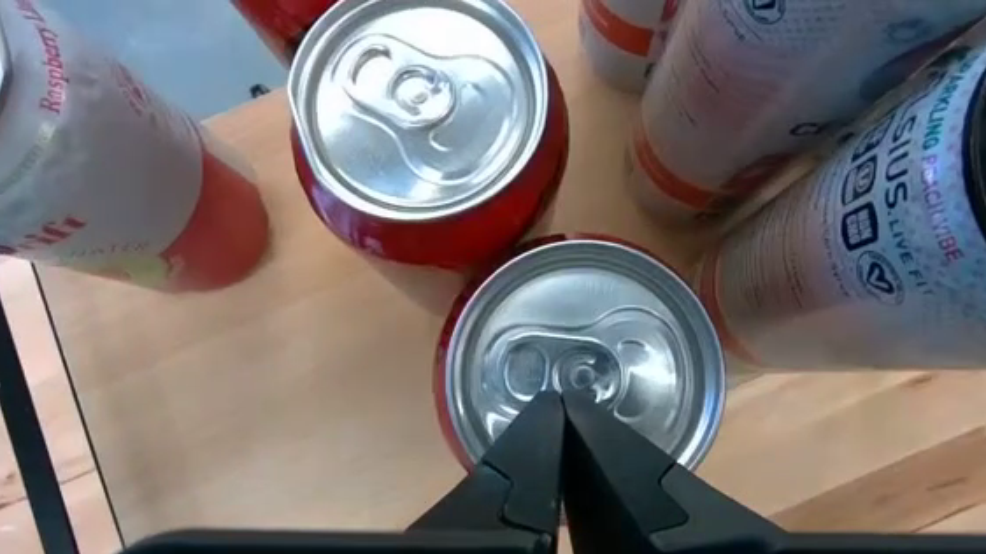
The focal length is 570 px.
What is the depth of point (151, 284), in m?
0.207
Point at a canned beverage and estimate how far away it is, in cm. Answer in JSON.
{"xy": [93, 186], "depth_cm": 14.5}
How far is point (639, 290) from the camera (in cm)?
11.6
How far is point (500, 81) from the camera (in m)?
0.116
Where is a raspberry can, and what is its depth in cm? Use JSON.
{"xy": [776, 67], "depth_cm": 11.8}
